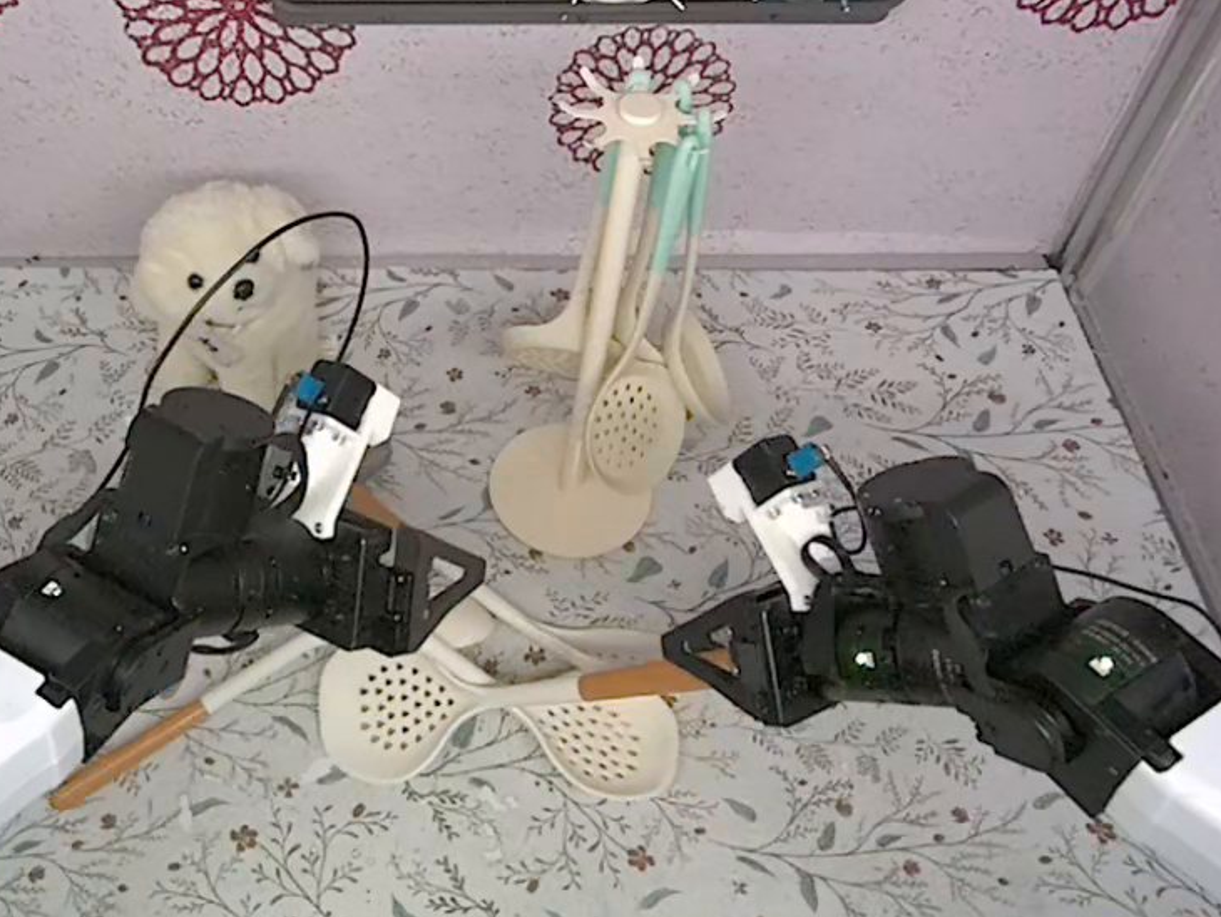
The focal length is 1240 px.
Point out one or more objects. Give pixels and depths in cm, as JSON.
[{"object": "cream skimmer mint handle", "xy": [703, 368], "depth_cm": 101.5}]
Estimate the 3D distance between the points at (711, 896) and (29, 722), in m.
0.55
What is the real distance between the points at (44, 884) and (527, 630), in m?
0.39
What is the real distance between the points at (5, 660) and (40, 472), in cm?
58.7
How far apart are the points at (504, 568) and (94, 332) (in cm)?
46.4
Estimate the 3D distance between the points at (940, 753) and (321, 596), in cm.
53.3
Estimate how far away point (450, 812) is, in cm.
89.2
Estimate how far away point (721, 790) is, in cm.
90.4
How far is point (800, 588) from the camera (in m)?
0.66
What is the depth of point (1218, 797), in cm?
48.0
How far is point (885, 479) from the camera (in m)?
0.60
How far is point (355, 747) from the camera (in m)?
0.92
